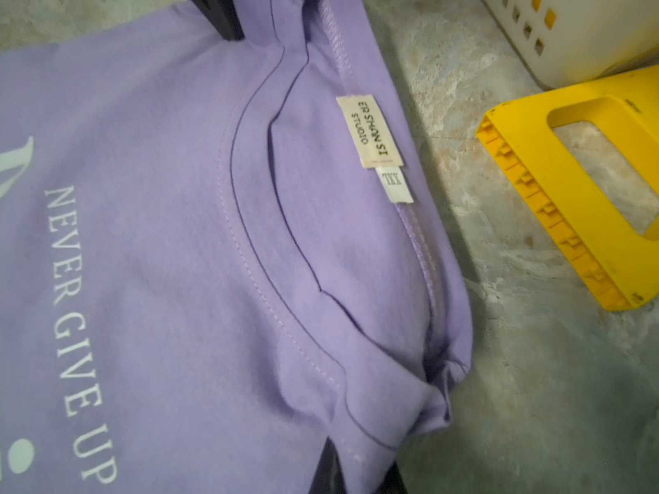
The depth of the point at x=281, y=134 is 5.1in.
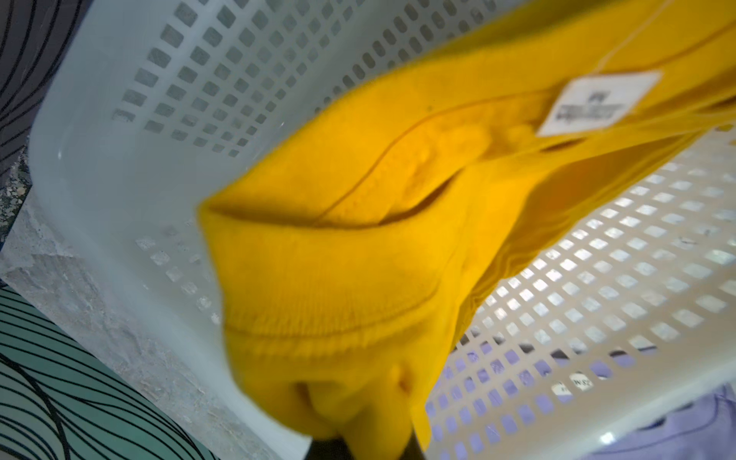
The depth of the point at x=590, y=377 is 4.9in.
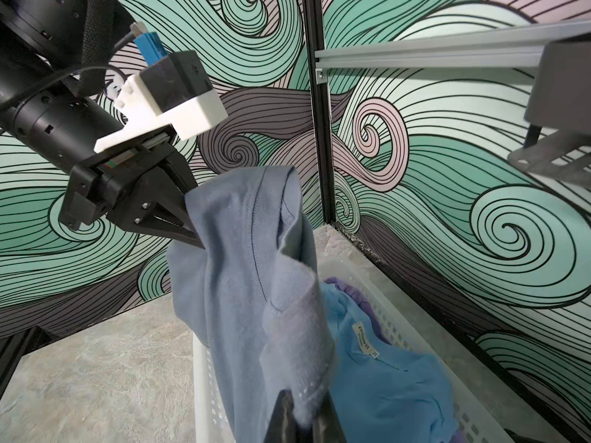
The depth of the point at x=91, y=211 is 7.6in.
